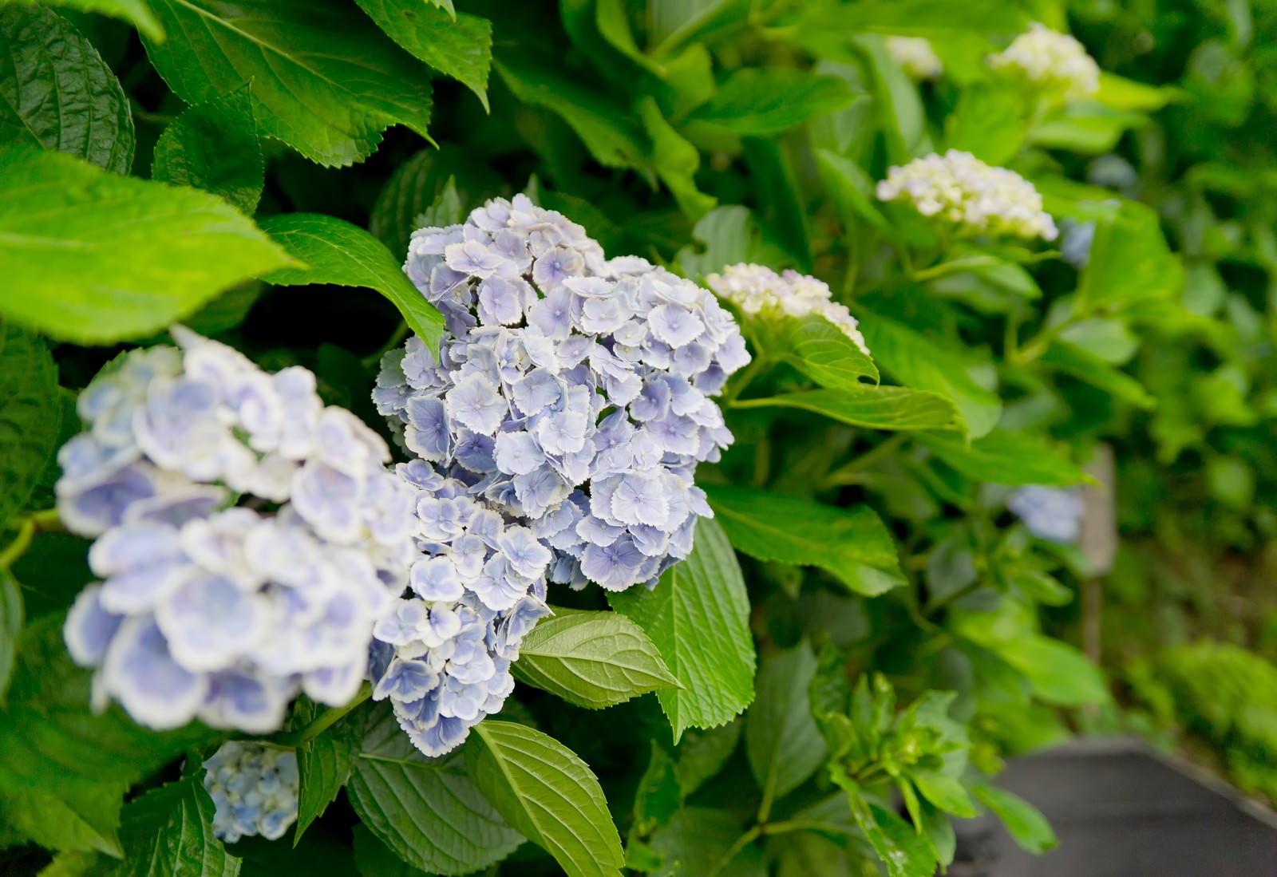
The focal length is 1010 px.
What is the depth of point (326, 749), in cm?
46.5
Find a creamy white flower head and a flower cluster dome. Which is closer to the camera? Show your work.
Creamy white flower head: at (970, 195), depth ≈ 63.1 cm
Flower cluster dome: at (225, 557), depth ≈ 31.0 cm
Comparison: 31.0 < 63.1
Answer: flower cluster dome
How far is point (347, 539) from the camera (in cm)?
32.7
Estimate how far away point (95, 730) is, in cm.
36.1
